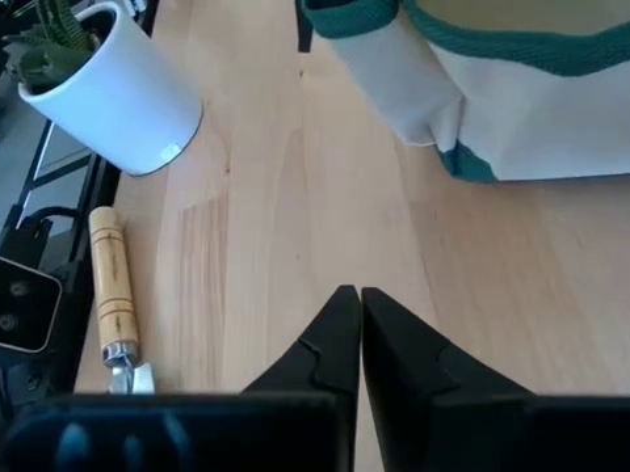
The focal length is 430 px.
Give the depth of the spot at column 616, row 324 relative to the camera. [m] 0.131
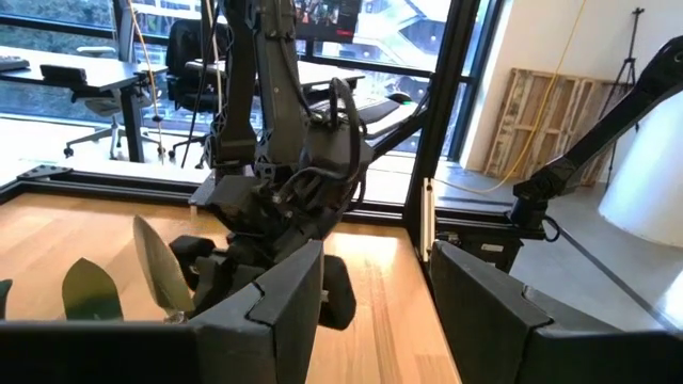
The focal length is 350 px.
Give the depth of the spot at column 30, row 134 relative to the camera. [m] 2.914
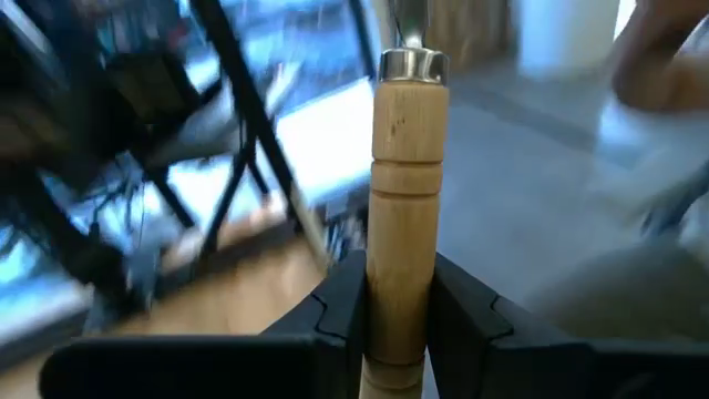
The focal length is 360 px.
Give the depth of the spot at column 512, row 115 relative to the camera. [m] 2.724
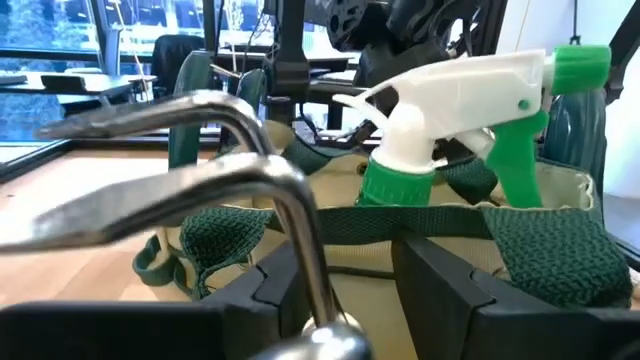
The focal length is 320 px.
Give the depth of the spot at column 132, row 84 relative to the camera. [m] 1.935
